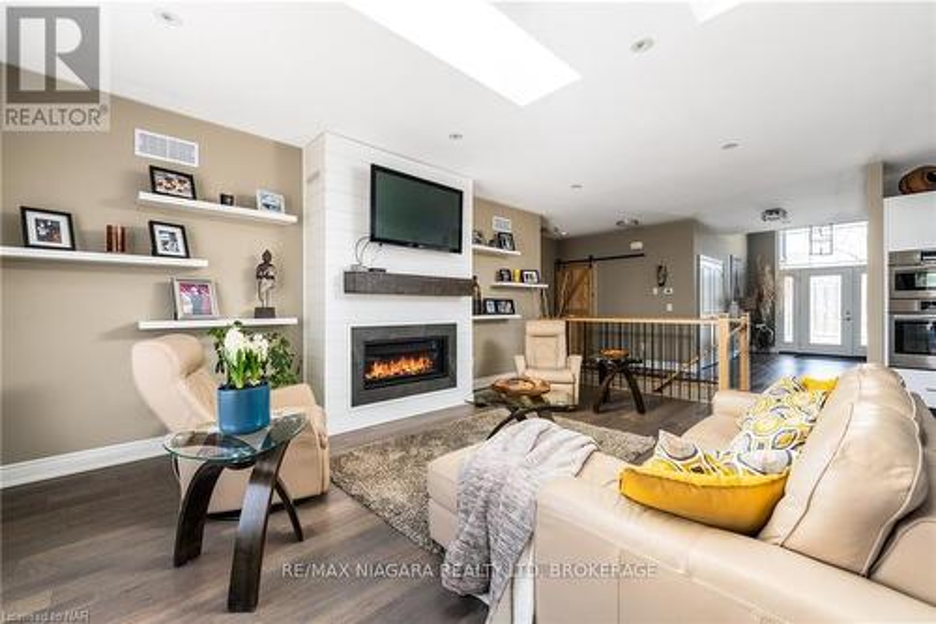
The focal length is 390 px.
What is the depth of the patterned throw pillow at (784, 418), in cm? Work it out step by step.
Endpoints: (731, 449), (826, 396)
Actual size: about 43.3 cm
Size in pixels = sqrt((826 - 731)^2 + (449 - 396)^2) = 109 px
Distance = focal length * actual size / size in pixels = 390 * 43.3 / 109 = 154.9 cm
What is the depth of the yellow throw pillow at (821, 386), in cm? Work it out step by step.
Endpoints: (799, 383), (837, 384)
Actual size: about 20.9 cm
Size in pixels = sqrt((837 - 799)^2 + (384 - 383)^2) = 38 px
Distance = focal length * actual size / size in pixels = 390 * 20.9 / 38 = 214.5 cm
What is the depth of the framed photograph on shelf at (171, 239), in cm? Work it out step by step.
Endpoints: (150, 239), (187, 239)
Actual size: about 29.3 cm
Size in pixels = 187 - 150 = 37 px
Distance = focal length * actual size / size in pixels = 390 * 29.3 / 37 = 308.8 cm
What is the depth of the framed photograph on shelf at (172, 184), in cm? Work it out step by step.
Endpoints: (149, 178), (195, 186)
Actual size: about 37.3 cm
Size in pixels = sqrt((195 - 149)^2 + (186 - 178)^2) = 47 px
Distance = focal length * actual size / size in pixels = 390 * 37.3 / 47 = 309.5 cm
